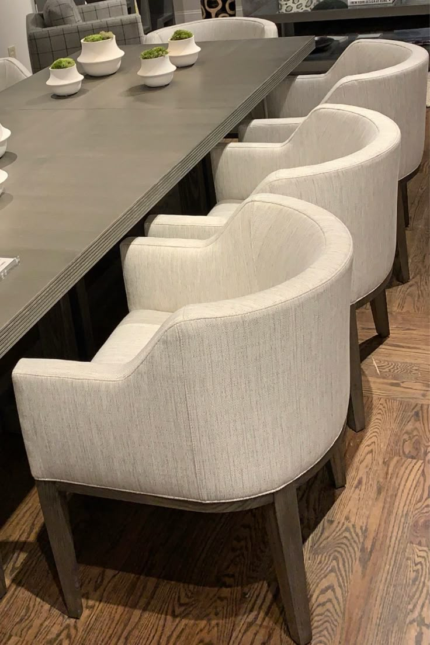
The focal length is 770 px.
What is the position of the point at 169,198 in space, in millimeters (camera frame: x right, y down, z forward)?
(-199, -543, 3389)

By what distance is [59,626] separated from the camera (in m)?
1.63

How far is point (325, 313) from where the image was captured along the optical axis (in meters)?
1.29

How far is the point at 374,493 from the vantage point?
1.91 metres

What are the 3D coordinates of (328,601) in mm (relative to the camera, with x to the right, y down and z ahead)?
(240, 590, 1632)

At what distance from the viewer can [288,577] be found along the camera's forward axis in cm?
147

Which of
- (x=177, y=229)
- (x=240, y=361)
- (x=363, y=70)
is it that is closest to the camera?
(x=240, y=361)

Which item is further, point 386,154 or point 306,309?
point 386,154

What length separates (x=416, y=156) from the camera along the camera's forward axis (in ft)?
8.86

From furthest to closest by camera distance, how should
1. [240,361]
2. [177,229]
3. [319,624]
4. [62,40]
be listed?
[62,40] → [177,229] → [319,624] → [240,361]

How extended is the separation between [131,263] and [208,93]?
3.33 feet

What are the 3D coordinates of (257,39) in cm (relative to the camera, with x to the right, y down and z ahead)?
(19, -123, 336)

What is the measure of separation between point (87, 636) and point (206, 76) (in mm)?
2037

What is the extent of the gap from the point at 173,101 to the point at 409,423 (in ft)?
4.30

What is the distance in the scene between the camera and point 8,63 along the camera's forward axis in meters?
3.38

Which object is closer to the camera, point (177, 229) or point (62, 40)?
point (177, 229)

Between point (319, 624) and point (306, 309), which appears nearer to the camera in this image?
point (306, 309)

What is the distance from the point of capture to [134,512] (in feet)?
6.36

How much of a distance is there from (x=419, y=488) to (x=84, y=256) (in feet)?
3.30

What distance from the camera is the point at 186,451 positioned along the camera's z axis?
1329 mm

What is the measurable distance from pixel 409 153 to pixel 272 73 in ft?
1.90

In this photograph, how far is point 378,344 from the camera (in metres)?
2.52

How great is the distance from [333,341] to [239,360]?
210 mm
